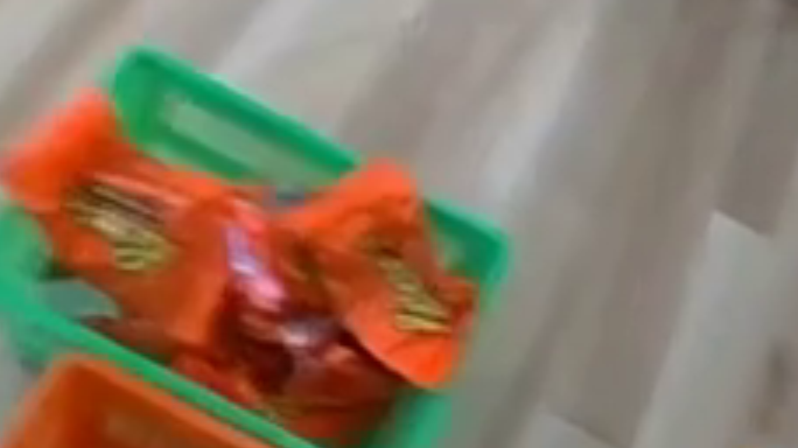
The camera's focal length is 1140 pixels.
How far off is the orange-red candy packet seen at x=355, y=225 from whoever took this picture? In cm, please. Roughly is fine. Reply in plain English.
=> The orange-red candy packet seen at x=355, y=225 sits 38 cm from the camera.
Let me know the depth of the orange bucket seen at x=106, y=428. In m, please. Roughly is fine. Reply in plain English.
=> From the lens, the orange bucket seen at x=106, y=428 is about 0.35 m away.
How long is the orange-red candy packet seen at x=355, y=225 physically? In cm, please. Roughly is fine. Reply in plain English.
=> The span of the orange-red candy packet seen at x=355, y=225 along its longest direction is 8 cm.
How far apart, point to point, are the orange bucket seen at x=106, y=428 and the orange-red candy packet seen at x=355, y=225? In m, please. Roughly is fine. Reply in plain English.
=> In the real scene, the orange bucket seen at x=106, y=428 and the orange-red candy packet seen at x=355, y=225 are separated by 0.10 m, point to point.
